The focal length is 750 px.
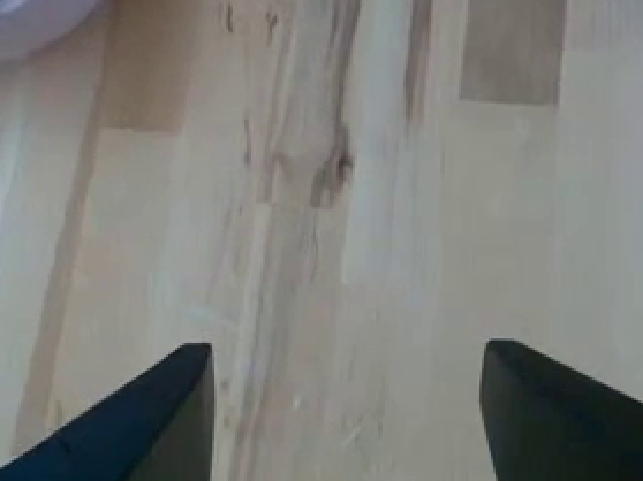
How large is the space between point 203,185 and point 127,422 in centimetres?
28.9

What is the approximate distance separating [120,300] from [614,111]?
0.24 meters

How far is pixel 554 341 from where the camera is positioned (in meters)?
0.33

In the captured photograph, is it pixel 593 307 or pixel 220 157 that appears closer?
pixel 593 307

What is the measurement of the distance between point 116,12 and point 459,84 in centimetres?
17.9

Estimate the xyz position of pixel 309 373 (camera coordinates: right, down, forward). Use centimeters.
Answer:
(-0.6, 6.0, 33.5)

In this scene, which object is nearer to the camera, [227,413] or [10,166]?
[227,413]

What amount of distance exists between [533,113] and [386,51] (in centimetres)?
7.4

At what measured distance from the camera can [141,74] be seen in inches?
14.73

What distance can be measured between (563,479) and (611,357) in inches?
10.44

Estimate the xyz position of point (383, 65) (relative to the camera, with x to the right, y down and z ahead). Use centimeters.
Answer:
(2.9, -8.3, 35.9)

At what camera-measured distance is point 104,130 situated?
0.37 metres

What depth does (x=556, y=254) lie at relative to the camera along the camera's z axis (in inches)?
13.11

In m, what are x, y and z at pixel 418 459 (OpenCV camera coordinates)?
(0.041, 0.094, 0.323)

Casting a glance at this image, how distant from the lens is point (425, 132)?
35.1cm

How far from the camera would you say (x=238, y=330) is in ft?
1.12

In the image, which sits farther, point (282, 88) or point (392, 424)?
point (282, 88)

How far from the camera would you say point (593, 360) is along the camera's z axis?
0.32 metres

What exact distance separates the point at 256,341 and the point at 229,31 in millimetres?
155

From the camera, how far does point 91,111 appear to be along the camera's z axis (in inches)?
14.72

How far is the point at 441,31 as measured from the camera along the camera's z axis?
14.13 inches
